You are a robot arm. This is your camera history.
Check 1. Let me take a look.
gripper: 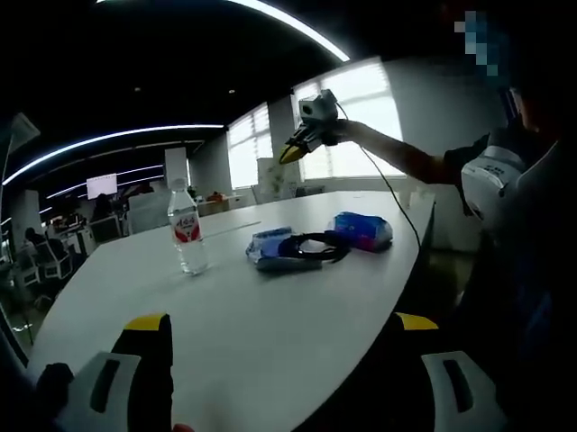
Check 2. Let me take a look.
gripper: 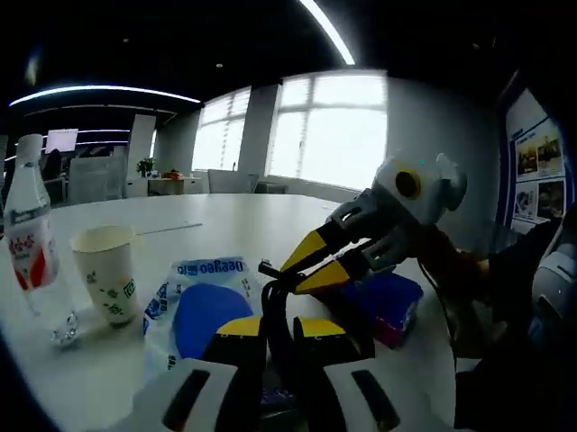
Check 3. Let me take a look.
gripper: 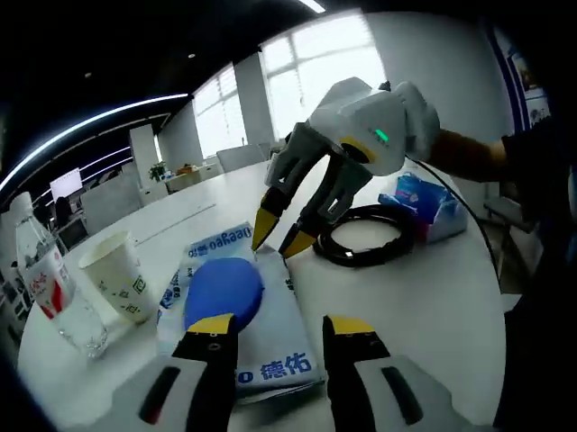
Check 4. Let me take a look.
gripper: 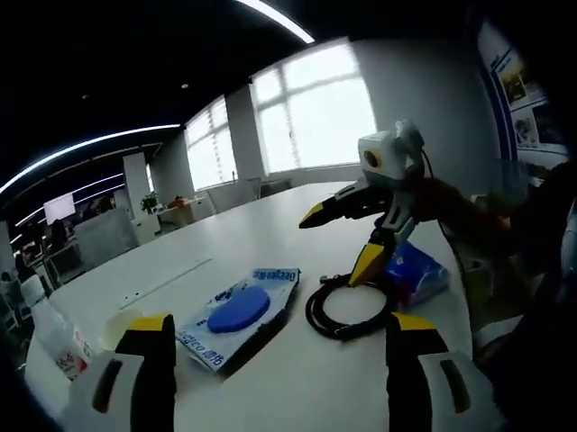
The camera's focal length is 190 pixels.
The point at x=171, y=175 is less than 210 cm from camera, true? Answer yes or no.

no

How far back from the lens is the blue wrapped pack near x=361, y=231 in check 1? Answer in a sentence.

In camera coordinates, the blue wrapped pack near x=361, y=231 in check 1 has a depth of 36.6 cm.

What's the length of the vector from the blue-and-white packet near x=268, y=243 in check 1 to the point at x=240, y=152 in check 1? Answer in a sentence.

The distance separating the blue-and-white packet near x=268, y=243 in check 1 and the point at x=240, y=152 in check 1 is roughly 447.6 cm.

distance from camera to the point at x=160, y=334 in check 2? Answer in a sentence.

The depth at the point at x=160, y=334 in check 2 is 11.7 cm.

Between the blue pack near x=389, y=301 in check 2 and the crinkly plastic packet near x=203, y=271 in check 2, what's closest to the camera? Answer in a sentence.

Measured from the camera, the closer of the blue pack near x=389, y=301 in check 2 and the crinkly plastic packet near x=203, y=271 in check 2 is the blue pack.

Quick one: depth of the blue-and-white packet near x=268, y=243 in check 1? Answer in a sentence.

Seen from the camera, the blue-and-white packet near x=268, y=243 in check 1 lies at a depth of 41.7 cm.

